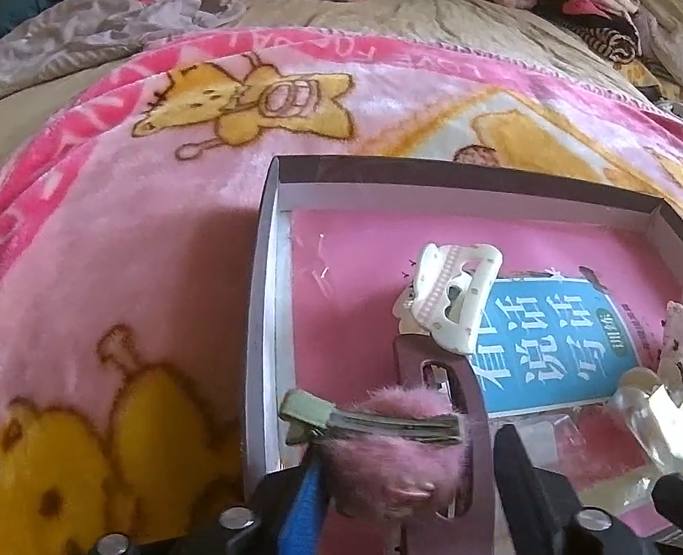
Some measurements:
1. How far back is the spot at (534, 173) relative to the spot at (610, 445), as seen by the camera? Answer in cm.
About 10.4 cm
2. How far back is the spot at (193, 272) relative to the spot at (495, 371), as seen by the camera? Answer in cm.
About 3.0 cm
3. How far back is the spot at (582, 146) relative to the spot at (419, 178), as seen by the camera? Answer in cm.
About 14.8 cm
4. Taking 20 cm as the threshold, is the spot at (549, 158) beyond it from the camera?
Yes
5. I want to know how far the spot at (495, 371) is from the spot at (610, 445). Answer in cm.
About 6.9 cm
